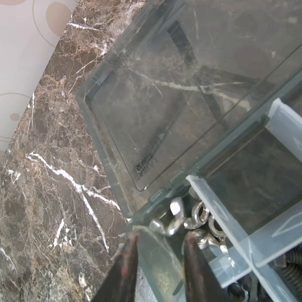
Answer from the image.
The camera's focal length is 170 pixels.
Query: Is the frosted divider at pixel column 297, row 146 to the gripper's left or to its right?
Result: My answer: right.
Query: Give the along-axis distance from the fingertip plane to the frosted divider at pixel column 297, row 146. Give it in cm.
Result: Approximately 5 cm.
